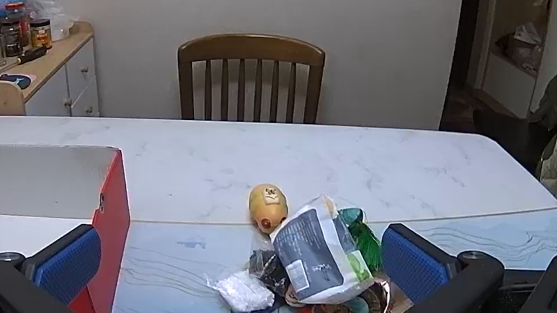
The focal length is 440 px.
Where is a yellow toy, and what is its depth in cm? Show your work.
Position in the image: (268, 204)
Endpoints: (251, 222), (282, 191)
Span in the image = sqrt((282 - 251)^2 + (222 - 191)^2) = 44 px
Real span: about 5.4 cm
Depth = focal length * real span / span in the image = 440 * 5.4 / 44 = 54.0 cm
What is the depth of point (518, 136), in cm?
151.8
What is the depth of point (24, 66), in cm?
102.2
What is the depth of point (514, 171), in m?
0.681
